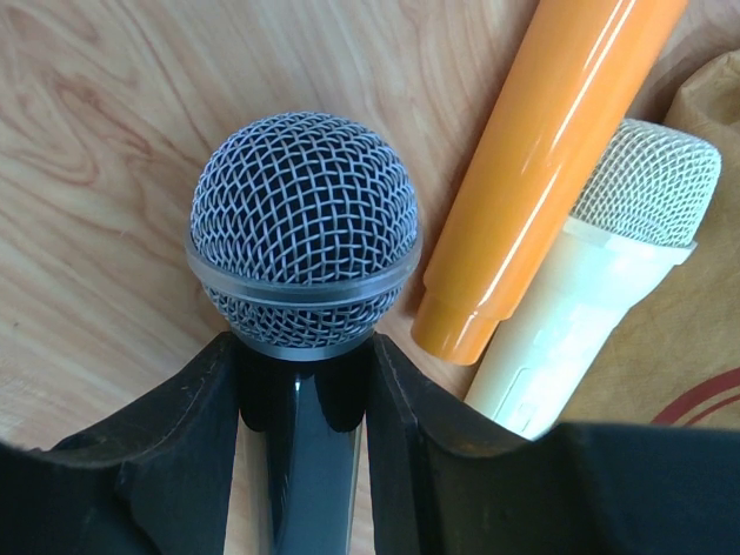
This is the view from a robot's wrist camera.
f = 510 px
How far apart are the fingertips and the microphone @ (x=625, y=238)?
(1) 16.8 in (2) 4.2 in (3) 2.1 in (4) 8.4 in
Answer: 2
Report fingertip-to-orange cylinder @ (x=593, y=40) range.
(1) 3.2 in (2) 4.5 in
Answer: 2
Distance between end-effector fingertips and the brown paper bag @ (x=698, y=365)?
(1) 0.8 in (2) 1.6 in (3) 5.5 in (4) 3.0 in
Answer: 3
